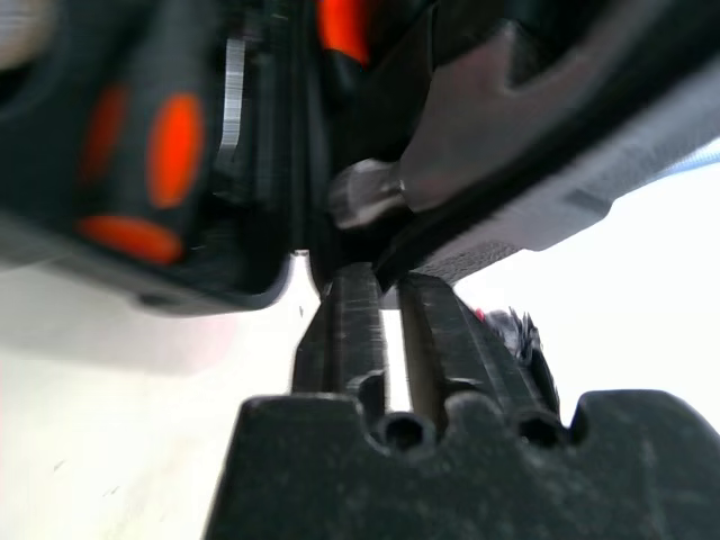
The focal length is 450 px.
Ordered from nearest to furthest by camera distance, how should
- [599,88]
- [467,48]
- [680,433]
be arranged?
[680,433]
[599,88]
[467,48]

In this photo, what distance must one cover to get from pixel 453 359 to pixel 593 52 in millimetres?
61

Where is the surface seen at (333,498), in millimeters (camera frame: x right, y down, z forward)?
(-2, 25, 48)

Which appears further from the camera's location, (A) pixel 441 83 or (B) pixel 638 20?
(A) pixel 441 83

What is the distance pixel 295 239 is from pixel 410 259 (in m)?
0.046

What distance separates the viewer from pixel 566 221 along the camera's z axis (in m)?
0.099

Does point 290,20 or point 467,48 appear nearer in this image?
point 467,48

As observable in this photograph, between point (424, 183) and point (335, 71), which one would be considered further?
point (335, 71)

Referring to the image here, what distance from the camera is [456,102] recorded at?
0.107 metres

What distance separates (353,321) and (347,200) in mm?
54

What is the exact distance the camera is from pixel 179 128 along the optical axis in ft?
0.406

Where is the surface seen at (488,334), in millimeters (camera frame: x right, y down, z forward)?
(25, 12, 83)

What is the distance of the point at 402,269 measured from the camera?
0.113 metres

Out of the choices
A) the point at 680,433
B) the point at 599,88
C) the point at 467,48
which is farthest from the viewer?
the point at 467,48

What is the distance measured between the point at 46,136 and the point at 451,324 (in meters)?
0.093

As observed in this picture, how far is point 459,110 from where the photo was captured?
4.16 inches

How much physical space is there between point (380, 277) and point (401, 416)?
56 millimetres

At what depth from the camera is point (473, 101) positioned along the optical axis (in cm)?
10.3

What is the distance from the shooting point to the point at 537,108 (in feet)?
0.292

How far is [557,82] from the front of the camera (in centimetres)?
8.6

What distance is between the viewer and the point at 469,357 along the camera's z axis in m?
0.072

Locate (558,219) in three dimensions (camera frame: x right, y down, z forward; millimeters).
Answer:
(45, -11, 99)
